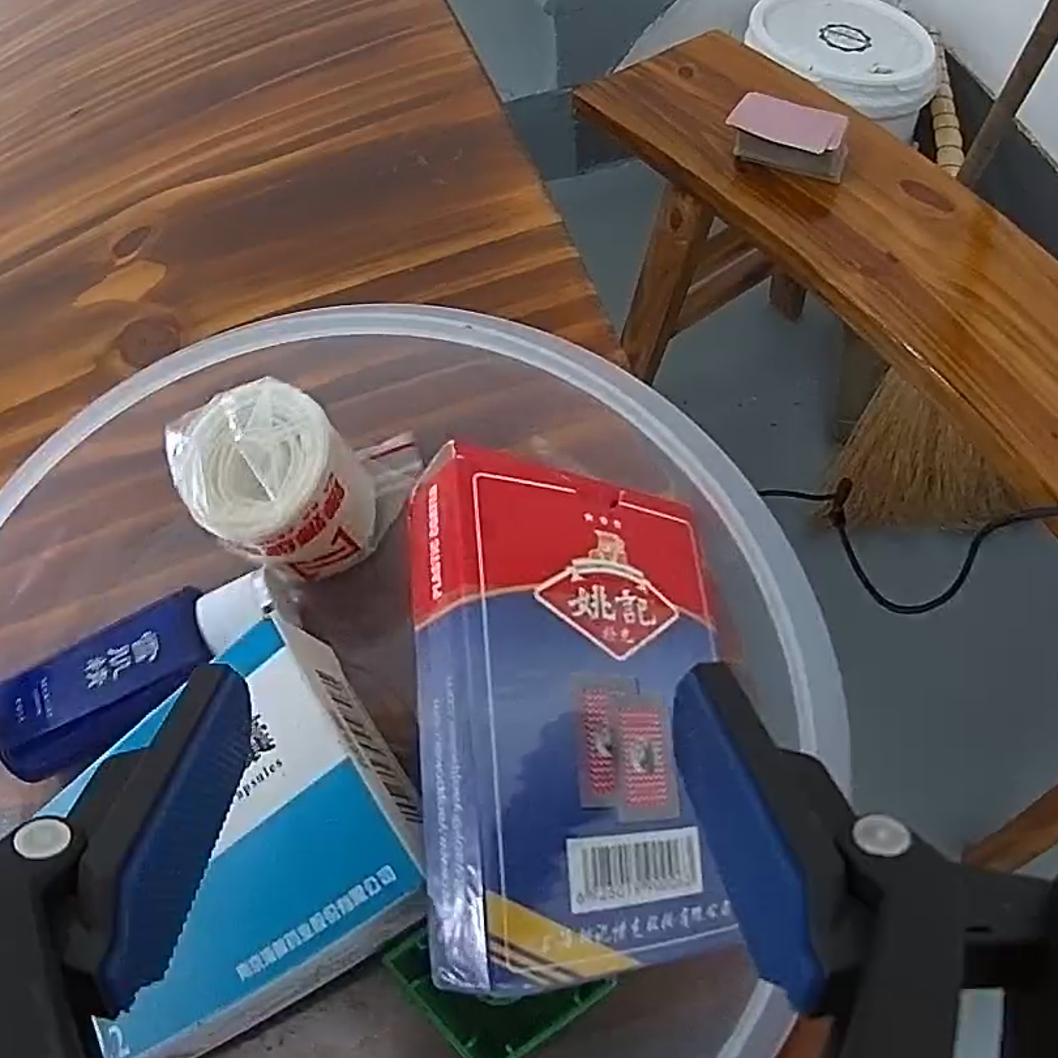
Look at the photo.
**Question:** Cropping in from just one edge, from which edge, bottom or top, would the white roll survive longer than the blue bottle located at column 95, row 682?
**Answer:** bottom

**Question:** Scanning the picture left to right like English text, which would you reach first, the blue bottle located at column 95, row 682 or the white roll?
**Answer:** the blue bottle

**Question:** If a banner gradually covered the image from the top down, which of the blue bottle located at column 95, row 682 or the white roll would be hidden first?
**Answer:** the white roll

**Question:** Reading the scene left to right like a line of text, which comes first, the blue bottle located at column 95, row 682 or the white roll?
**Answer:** the blue bottle

